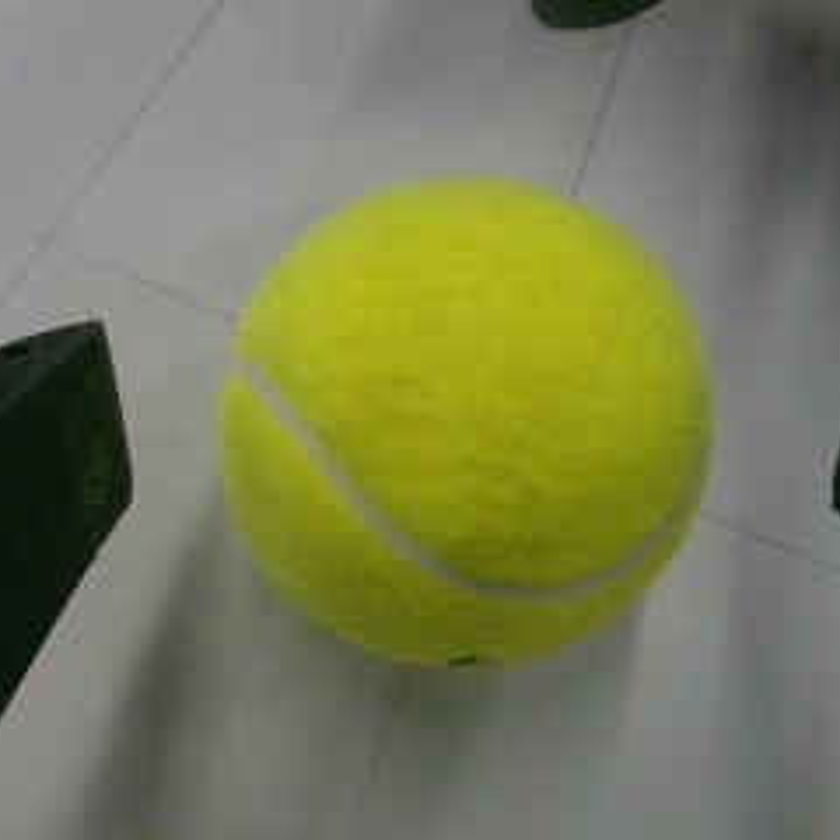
Is the tennis ball located at x=467, y=404 small enough across to fit a 41 mm opening? Answer yes or no.

no

How far does the tennis ball located at x=467, y=404 lie from the point of view of this shot, in millimeters? Number only.

79

